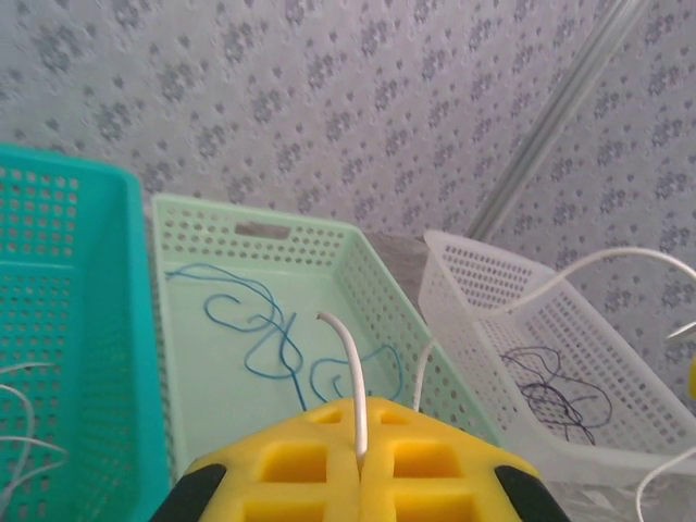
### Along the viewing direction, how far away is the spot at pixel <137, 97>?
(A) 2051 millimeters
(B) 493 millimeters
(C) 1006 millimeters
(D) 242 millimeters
(B) 493 millimeters

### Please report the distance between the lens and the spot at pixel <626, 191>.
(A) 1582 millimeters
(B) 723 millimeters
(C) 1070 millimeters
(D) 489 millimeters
(B) 723 millimeters

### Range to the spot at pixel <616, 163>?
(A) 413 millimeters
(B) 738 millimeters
(B) 738 millimeters

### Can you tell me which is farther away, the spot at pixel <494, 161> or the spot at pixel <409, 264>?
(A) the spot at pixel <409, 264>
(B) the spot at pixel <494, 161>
(B) the spot at pixel <494, 161>

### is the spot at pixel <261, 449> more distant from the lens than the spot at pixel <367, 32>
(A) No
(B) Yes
(A) No

